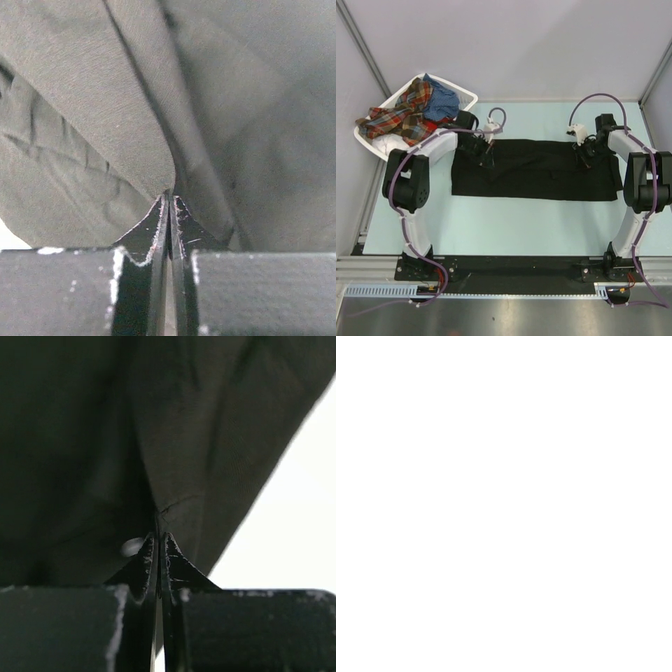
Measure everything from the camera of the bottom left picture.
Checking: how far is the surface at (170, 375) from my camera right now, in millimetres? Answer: 172 mm
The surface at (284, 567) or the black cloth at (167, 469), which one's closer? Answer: The black cloth at (167, 469)
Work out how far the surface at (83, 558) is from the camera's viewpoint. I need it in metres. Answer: 0.170 m
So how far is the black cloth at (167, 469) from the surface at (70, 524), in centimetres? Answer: 7.2 cm
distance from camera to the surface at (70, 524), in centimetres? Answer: 16.5 cm
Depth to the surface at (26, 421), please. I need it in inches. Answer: 5.7 in
